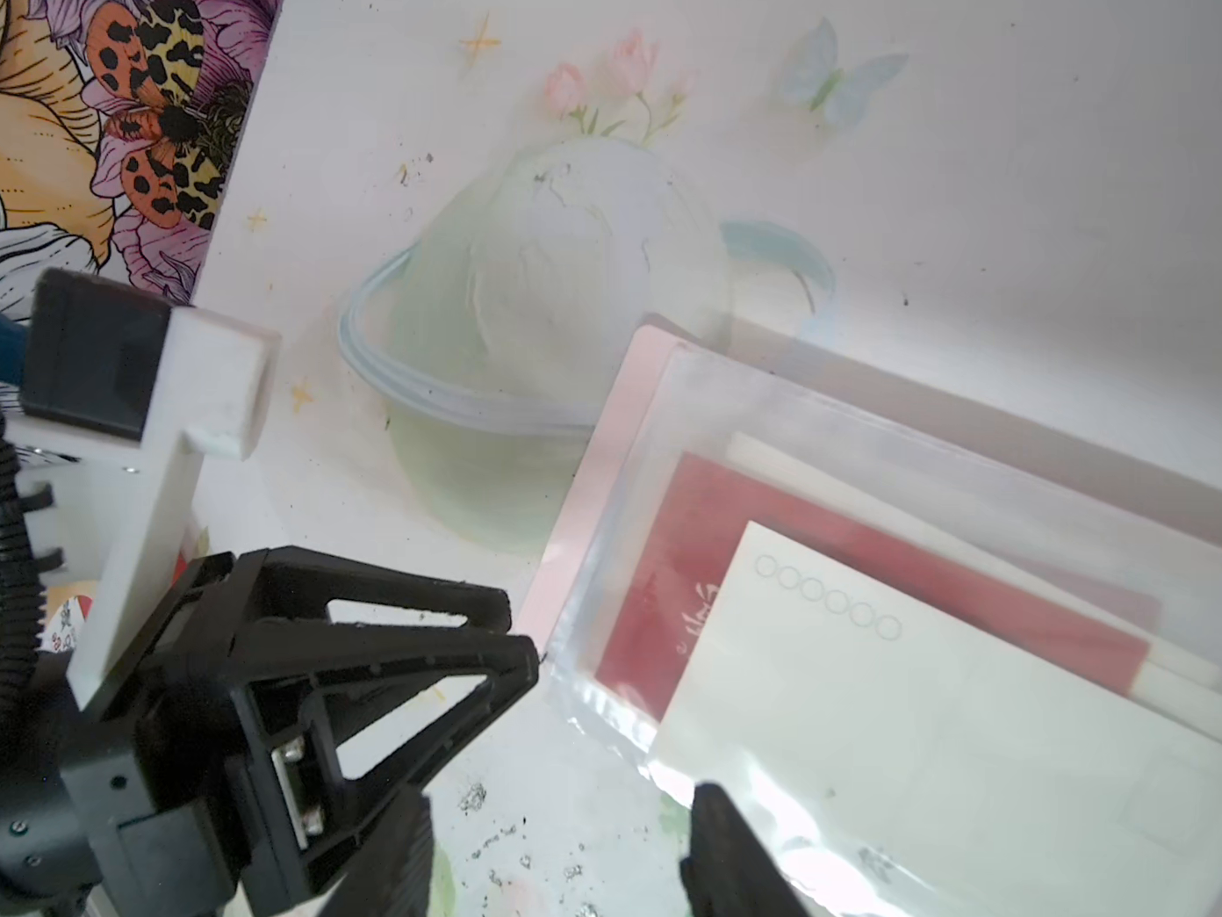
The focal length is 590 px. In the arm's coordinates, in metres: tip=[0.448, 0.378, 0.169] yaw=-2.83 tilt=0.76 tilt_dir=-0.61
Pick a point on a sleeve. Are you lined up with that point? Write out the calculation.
Sleeve: pixel (606, 708)
Spot straight below the gripper: (750, 666)
Error right in the picture ≈ -0.061 m
Error up in the picture ≈ -0.022 m
Picture right, in the arm's axes = (cos(yaw), sin(yaw)) = (cos(-2.83), sin(-2.83)) = (-0.952, -0.307)
Picture up, in the arm's axes = (-sin(yaw), cos(yaw)) = (0.307, -0.952)
Move = error right · picture right + error up · picture up = -0.061 · (-0.952, -0.307) + (-0.022) · (0.307, -0.952) = (0.051, 0.040) m
Target = tip + move = (0.448, 0.378) + (0.051, 0.040) = (0.499, 0.418) m
Distance to move = √(0.051² + 0.040²) = 0.065 m
Lined up (within 0.02 m)? 0.065 ≥ 0.02, so no
